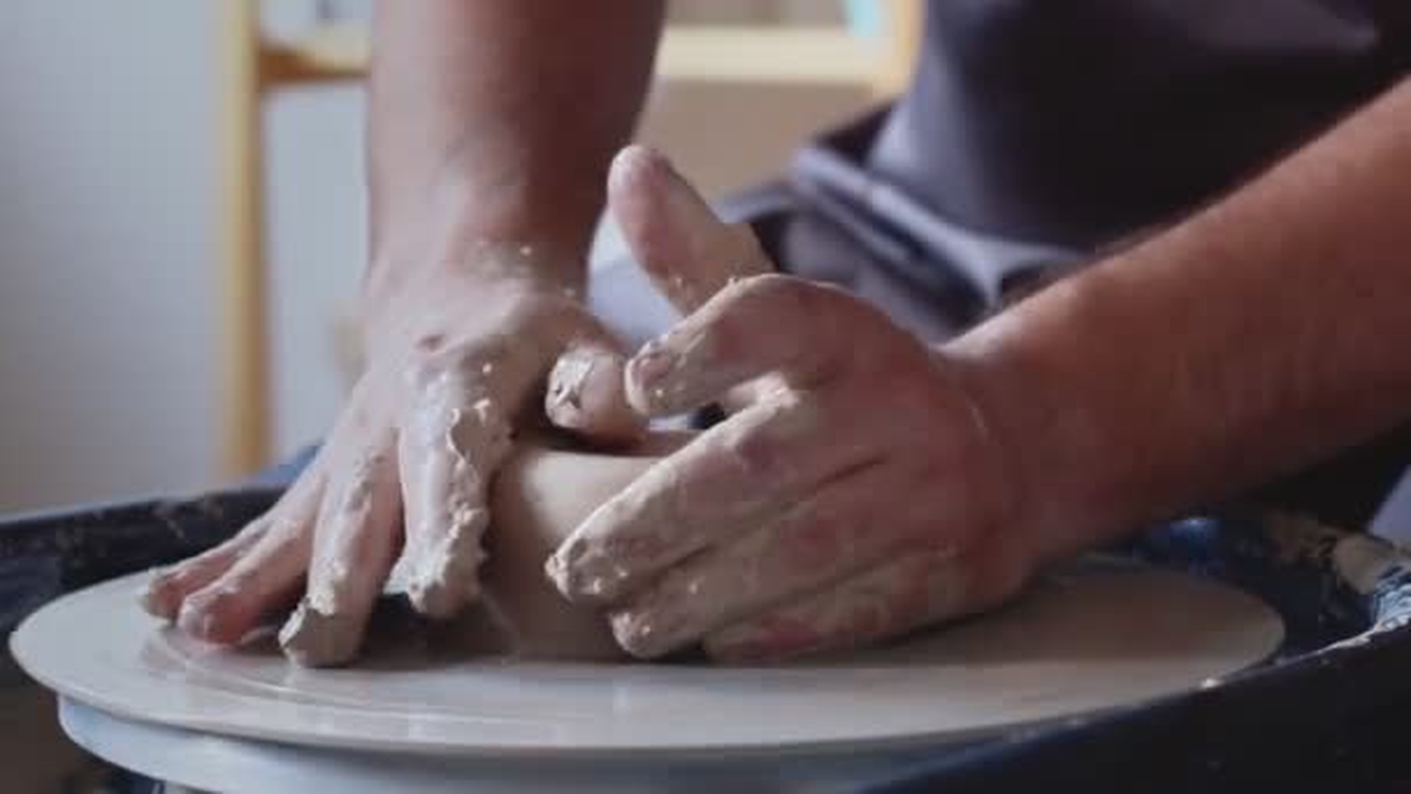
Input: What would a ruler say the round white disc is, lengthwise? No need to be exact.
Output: 337 millimeters
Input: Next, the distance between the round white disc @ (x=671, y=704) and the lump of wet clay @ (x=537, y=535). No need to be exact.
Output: 91 millimeters
